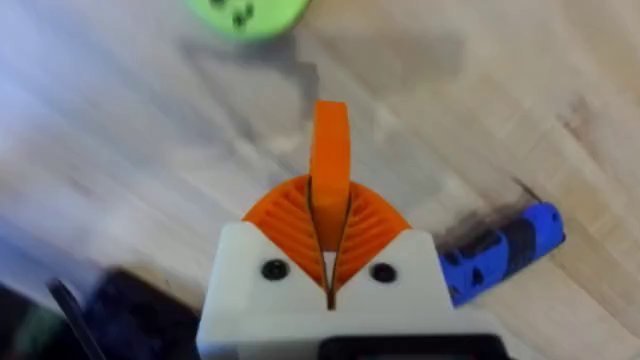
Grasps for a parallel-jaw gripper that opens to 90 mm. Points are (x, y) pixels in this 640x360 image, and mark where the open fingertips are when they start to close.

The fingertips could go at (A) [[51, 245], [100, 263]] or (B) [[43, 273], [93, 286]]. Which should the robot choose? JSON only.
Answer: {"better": "B", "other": "misses"}

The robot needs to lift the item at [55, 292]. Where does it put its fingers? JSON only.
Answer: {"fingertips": [[39, 272], [97, 286]]}

